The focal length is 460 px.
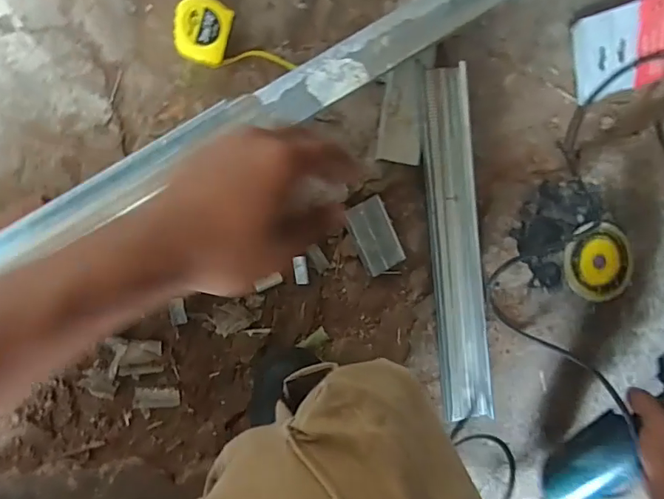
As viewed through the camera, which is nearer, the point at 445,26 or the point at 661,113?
the point at 445,26

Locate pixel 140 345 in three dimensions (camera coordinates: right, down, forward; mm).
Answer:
(-227, 113, 528)

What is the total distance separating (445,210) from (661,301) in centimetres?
31.6

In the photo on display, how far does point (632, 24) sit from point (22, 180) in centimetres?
74.3

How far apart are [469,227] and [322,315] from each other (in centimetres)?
20.2

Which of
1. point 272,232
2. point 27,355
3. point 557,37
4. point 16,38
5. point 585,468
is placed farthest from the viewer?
point 557,37

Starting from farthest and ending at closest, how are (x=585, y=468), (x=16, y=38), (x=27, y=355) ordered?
(x=585, y=468) → (x=16, y=38) → (x=27, y=355)

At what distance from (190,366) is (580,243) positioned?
50.1 centimetres

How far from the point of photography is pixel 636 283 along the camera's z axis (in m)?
0.62

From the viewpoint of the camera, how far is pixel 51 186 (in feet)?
1.55

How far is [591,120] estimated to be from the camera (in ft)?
2.10

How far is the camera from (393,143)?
0.56 m

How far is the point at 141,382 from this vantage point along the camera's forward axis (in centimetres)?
53.3

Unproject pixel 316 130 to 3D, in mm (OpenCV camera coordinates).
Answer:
(-20, -140, 548)

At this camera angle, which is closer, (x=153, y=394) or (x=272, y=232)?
(x=272, y=232)

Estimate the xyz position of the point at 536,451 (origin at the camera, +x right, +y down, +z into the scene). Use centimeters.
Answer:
(24.5, 24.5, 59.8)

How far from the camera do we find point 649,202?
2.087 ft

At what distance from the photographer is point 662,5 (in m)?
0.61

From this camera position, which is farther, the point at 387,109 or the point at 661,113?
the point at 661,113

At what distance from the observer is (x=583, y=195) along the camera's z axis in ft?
1.98

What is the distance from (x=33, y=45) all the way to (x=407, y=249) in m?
0.49

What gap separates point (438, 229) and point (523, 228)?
115 millimetres

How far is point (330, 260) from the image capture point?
58.1 centimetres
